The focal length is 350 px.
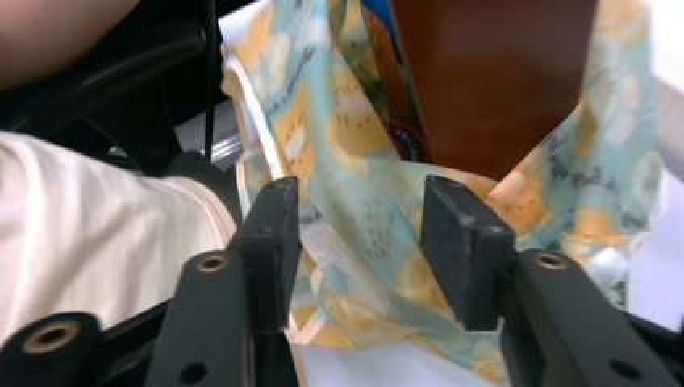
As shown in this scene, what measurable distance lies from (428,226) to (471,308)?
27mm

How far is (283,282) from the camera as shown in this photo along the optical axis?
0.077 metres

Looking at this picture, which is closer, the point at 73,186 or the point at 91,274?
the point at 91,274

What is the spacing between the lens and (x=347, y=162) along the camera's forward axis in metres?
0.136

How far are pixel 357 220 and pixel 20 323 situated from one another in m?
0.190

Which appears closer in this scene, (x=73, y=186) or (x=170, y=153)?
(x=73, y=186)

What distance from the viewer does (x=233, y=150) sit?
51.07 inches

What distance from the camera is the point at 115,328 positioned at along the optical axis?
6.5cm

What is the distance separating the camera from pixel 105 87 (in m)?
0.404

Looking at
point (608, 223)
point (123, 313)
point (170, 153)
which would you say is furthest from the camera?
point (170, 153)

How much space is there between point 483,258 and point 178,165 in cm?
41.5

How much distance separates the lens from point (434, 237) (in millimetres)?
93

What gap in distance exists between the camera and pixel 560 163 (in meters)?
0.133

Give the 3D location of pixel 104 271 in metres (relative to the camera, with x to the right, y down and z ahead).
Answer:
(-0.149, 0.050, 0.219)

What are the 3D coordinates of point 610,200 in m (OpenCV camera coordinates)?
(0.097, 0.003, 0.125)

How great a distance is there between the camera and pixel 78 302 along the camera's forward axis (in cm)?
20.2

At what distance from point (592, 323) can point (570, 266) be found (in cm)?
1.6

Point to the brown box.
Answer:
(492, 73)
